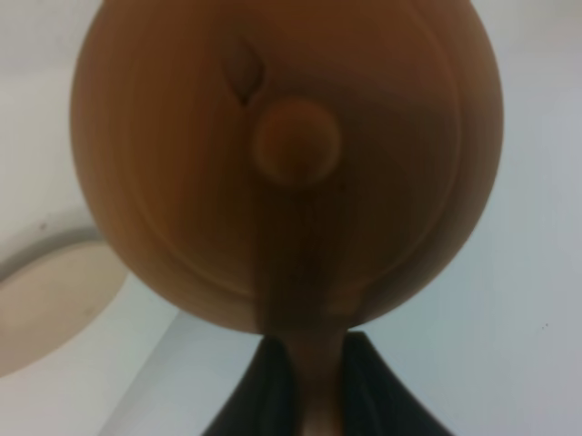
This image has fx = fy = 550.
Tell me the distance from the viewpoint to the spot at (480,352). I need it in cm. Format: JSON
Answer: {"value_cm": 43.6}
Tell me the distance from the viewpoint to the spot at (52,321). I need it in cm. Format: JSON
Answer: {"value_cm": 34.0}
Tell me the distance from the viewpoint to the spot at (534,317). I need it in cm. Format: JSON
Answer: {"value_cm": 39.0}
